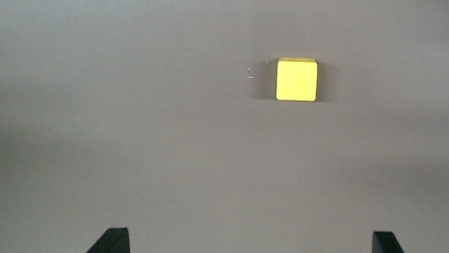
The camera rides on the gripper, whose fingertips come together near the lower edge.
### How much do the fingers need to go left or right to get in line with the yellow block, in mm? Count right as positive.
32

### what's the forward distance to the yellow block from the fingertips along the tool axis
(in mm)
350

